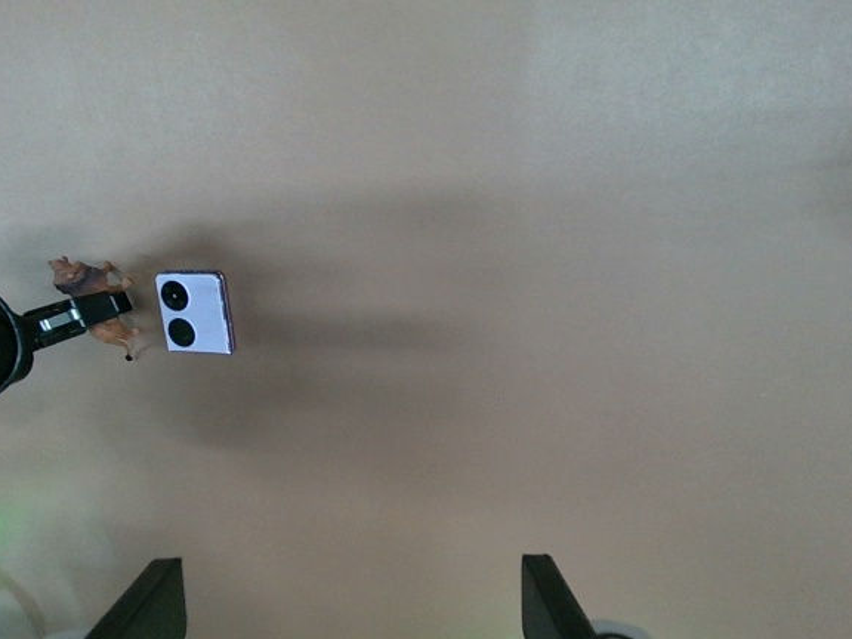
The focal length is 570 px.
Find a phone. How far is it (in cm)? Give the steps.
Location: (194, 312)
Opposite edges: (189, 271), (200, 352)
Apparent size = √((200 − 189)² + (352 − 271)²) = 82 px
Actual size ≈ 8.4 cm
Depth = focal length × actual size ÷ apparent size = 570 × 8.4 ÷ 82 = 58.4 cm
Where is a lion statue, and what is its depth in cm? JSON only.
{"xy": [89, 277], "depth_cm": 55.9}
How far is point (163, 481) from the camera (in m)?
0.69
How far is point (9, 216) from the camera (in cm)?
61.4
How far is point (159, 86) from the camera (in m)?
0.52
